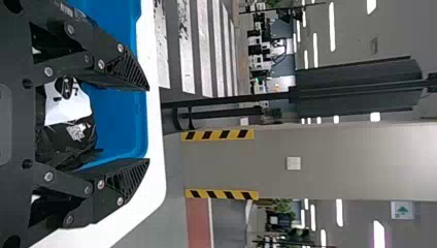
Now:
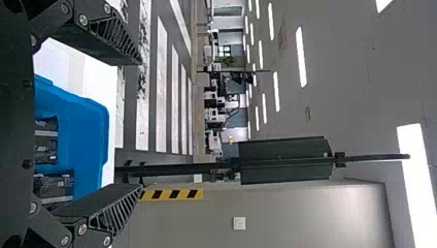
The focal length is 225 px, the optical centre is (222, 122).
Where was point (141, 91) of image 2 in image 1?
[183, 30]
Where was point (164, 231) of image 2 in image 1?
[216, 170]
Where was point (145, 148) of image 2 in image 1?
[192, 91]
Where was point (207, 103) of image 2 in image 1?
[251, 50]
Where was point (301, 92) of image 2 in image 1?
[366, 20]
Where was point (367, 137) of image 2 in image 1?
out of view
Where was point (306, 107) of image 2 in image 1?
[372, 40]
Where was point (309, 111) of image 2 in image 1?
[376, 43]
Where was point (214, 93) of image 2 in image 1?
[259, 38]
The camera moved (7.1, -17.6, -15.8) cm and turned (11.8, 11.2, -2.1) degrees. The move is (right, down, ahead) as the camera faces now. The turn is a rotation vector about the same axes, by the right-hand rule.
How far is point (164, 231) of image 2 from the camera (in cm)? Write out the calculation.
Match in image 1: (216, 170)
Lens distortion: small
Without the rotation = (216, 170) rotated by (-11.8, -11.2, 2.1) degrees = (166, 222)
Shift in y = 222 - 231 = -9 px, too small to triangulate
Depth ~ 231.9 cm
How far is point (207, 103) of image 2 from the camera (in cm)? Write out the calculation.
Match in image 1: (251, 50)
Lens distortion: small
Without the rotation = (251, 50) rotated by (-11.8, -11.2, 2.1) degrees = (208, 99)
Shift in y = 99 - 103 = -4 px, too small to triangulate
Depth ~ 903.7 cm
